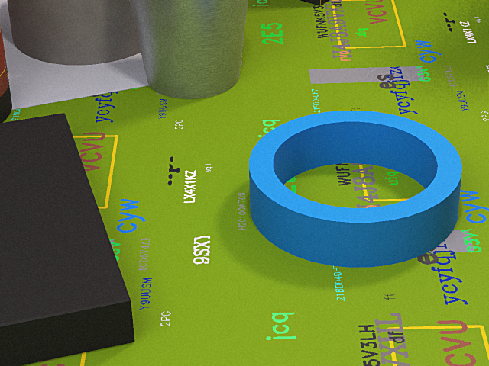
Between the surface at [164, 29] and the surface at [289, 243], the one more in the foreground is the surface at [289, 243].
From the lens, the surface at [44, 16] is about 69 cm away.
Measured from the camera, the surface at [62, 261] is 51 cm away.
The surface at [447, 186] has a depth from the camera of 55 cm.
